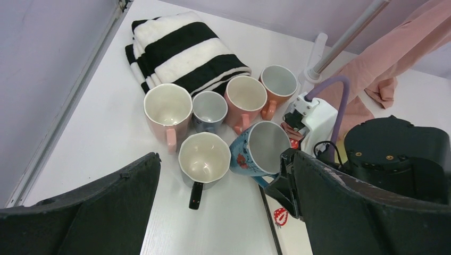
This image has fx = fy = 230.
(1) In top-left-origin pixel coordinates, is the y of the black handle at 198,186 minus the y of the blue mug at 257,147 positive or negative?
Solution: Positive.
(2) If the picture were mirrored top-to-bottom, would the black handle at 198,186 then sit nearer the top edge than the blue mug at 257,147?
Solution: Yes.
